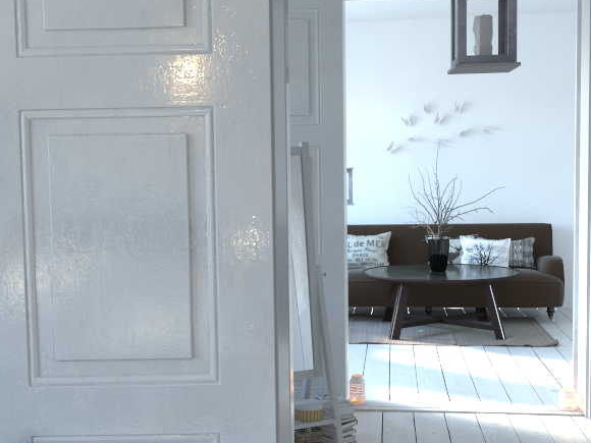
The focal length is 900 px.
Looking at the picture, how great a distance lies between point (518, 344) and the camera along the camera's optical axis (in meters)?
7.00

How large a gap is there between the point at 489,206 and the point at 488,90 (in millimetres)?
1113

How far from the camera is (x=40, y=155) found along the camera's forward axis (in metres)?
1.94

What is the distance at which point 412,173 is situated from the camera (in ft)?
29.4

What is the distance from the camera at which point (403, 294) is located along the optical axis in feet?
24.0

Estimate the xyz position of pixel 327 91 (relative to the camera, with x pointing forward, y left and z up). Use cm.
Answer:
(492, -17, 70)

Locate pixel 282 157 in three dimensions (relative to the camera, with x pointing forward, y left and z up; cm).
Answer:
(218, 3, 15)

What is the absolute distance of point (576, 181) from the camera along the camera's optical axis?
517 centimetres

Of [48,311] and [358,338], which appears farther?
[358,338]

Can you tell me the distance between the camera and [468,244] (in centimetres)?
841

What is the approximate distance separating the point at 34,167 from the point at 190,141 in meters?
0.34

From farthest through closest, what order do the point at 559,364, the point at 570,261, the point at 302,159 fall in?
the point at 570,261 > the point at 559,364 > the point at 302,159

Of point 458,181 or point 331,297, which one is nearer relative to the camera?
point 331,297

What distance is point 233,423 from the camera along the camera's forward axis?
1.98 meters

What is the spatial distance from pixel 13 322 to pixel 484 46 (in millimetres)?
2051

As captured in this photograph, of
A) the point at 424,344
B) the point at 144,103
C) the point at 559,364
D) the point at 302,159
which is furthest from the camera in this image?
the point at 424,344

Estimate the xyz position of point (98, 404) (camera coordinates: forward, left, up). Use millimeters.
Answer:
(1961, 435, -405)

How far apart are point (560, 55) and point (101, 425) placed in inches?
301

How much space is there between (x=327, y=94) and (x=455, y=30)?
159cm

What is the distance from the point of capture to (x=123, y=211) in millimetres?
1943

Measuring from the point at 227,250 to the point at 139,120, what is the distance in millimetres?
339

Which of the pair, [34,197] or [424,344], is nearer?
[34,197]

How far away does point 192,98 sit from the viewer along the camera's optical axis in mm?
1938
